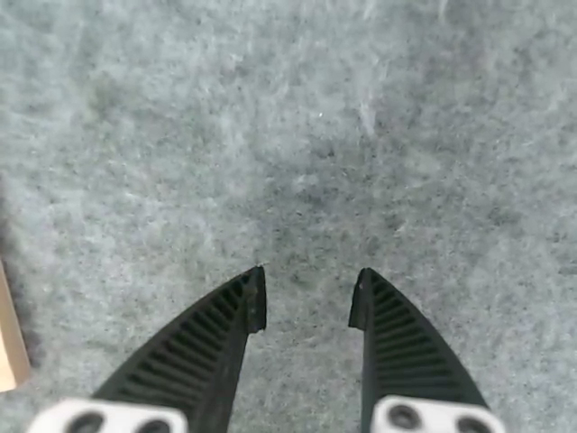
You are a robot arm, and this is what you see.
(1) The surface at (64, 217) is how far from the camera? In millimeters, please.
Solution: 135 millimeters
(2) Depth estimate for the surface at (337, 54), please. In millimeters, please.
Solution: 134 millimeters
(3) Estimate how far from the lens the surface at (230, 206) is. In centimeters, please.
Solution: 13.8 centimeters
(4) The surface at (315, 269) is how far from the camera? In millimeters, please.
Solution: 143 millimeters
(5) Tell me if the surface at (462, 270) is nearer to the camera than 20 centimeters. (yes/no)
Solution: yes
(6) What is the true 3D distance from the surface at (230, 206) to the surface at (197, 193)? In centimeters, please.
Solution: 1.2 centimeters
